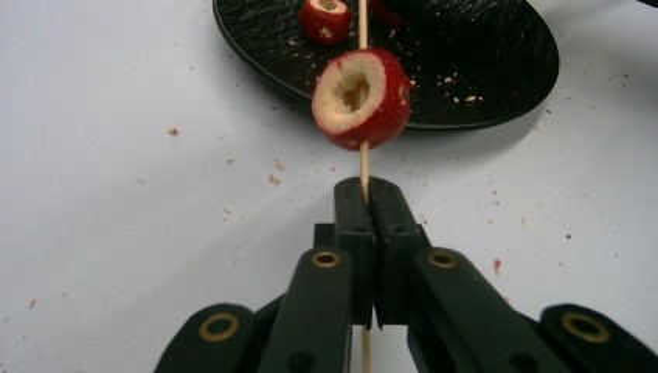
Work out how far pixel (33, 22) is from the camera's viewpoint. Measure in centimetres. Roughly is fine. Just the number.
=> 19
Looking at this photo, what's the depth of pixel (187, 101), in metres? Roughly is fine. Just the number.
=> 0.17
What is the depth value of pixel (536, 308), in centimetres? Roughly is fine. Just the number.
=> 13
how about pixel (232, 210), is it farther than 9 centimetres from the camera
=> Yes
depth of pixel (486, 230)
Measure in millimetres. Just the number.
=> 149
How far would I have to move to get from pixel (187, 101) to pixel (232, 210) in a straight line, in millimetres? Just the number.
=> 69
